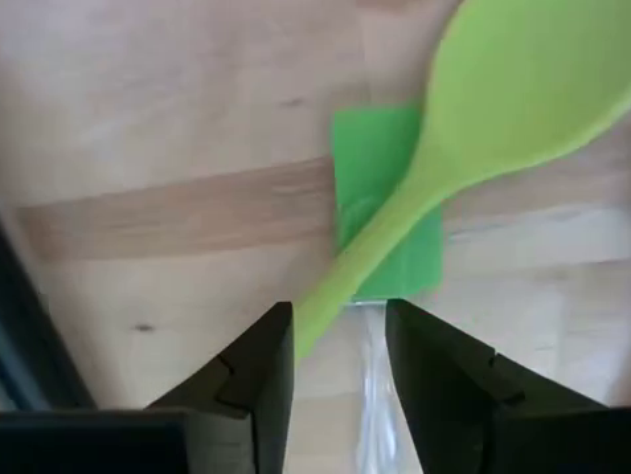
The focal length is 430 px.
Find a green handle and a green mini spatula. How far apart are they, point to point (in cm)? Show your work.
Green handle: pixel (408, 204), depth ≈ 12.1 cm
Green mini spatula: pixel (549, 62), depth ≈ 10.4 cm
Offset in the image plane ≈ 4.5 cm
Depth offset = 12.1 - 10.4 = 1.7 cm
Total distance = sqrt(offset in the image plane^2 + depth offset^2) = sqrt(4.5^2 + 1.7^2) = 4.8 cm
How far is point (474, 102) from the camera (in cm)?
11.1
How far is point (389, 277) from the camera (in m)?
0.13
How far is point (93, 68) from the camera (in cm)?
12.5
